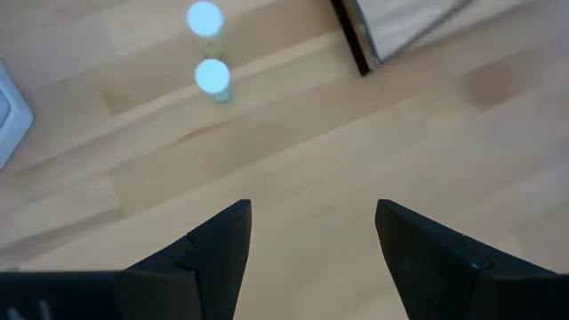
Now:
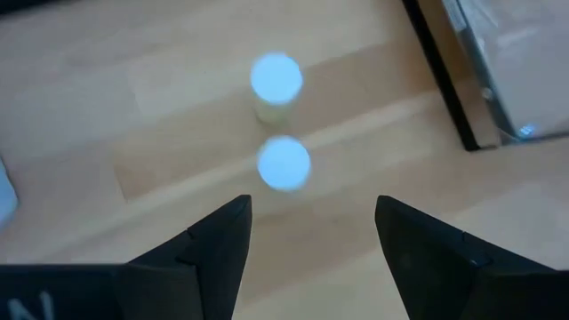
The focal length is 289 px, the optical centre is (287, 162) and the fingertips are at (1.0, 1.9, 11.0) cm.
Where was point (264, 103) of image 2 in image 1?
[200, 38]
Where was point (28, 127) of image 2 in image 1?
[32, 62]
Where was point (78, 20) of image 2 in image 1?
out of view
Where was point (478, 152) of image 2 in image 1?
[368, 76]
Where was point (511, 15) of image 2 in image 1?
out of view
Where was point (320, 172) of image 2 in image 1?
[254, 93]
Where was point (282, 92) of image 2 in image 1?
[210, 28]
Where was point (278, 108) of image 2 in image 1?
[214, 43]
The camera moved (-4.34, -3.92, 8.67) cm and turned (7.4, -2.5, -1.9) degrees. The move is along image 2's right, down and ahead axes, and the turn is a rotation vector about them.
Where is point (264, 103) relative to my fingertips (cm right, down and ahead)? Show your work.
Match in image 1: (200, 38)
Lens distortion: small
Corrected for the turn = (200, 38) rotated by (-7.4, 2.5, 1.9) degrees = (220, 79)
Disparity in x = 220 − 264 = -44 px
Pixels from centre = 220 − 287 = -67 px
Depth = (focal length × move right − pixels from centre × move ahead) ÷ disparity = (289 × (-4.34) − (-67) × 8.67) ÷ (-44) = (-1254.26 − (-580.89)) ÷ (-44) = -673.37 ÷ (-44) = 15.3 cm
Right of the camera = (x − centre x) × depth ÷ focal length = (264 − 287) × 15.3 ÷ 289 = -1.2 cm
Down from the camera = (y − centre y) × depth ÷ focal length = (103 − 162) × 15.3 ÷ 289 = -3.1 cm
From the fingertips = (right, down, depth) − fingertips = (-1.2, -3.1, 15.3) − (1.0, 1.9, 11.0) = (-2.2, -5.0, 4.3) cm
Would closing now pinch that exact spot? no
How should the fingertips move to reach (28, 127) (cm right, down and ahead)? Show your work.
Match in image 1: (32, 62)
Lens distortion: small
Corrected for the turn = (32, 62) rotated by (-7.4, 2.5, 1.9) degrees = (65, 97)
Disparity in x = 65 − 28 = 37 px
Pixels from centre = 65 − 287 = -222 px
Depth = (focal length × move right − pixels from centre × move ahead) ÷ disparity = (289 × (-4.34) − (-222) × 8.67) ÷ 37 = (-1254.26 − (-1924.74)) ÷ 37 = 670.48 ÷ 37 = 18.1 cm
Right of the camera ≈ -16.4 cm
Down from the camera ≈ -2.2 cm
From the fingertips = (right, down, depth) − fingertips = (-16.4, -2.2, 18.1) − (1.0, 1.9, 11.0) = (-17.4, -4.1, 7.1) cm
Would closing now pinch that exact spot? no
